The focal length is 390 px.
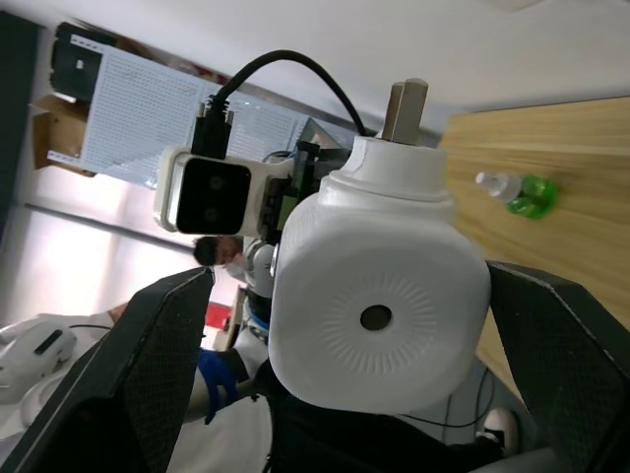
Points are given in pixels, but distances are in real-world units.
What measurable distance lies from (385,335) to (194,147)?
0.479 ft

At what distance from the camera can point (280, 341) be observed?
9.8cm

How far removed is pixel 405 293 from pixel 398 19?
1.349 feet

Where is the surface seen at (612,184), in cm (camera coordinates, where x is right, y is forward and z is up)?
(25.9, 33.0, 4.7)

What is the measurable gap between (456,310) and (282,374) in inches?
1.85

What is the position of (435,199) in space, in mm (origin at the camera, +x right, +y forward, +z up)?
(29, 92, 9)

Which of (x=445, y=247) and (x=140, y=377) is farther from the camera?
(x=445, y=247)

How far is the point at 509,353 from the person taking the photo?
0.290ft

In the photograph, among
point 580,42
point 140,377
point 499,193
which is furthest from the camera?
point 499,193

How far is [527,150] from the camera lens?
45.2cm

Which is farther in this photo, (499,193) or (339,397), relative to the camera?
(499,193)

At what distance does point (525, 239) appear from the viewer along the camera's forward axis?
1.330 feet

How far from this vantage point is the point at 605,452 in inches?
2.41

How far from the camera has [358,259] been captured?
8.7 cm

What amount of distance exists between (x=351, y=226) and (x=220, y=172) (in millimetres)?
128

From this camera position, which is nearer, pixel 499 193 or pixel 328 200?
pixel 328 200

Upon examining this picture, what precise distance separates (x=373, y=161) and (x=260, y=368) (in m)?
0.40

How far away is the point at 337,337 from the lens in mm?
99

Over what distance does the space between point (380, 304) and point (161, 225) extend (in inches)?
5.68

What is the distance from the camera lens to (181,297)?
0.266ft

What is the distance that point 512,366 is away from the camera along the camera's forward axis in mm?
87

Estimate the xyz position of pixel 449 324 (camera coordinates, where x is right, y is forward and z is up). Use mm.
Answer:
(32, 92, -21)

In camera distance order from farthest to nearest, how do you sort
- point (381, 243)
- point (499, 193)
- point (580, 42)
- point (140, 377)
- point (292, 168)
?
point (499, 193), point (580, 42), point (292, 168), point (381, 243), point (140, 377)
